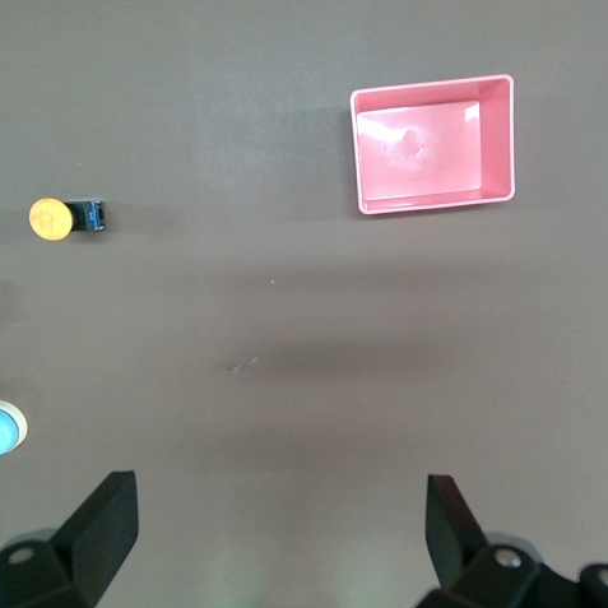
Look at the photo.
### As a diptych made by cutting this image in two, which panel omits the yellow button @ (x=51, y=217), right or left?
right

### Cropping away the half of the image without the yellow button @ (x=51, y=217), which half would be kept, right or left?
left

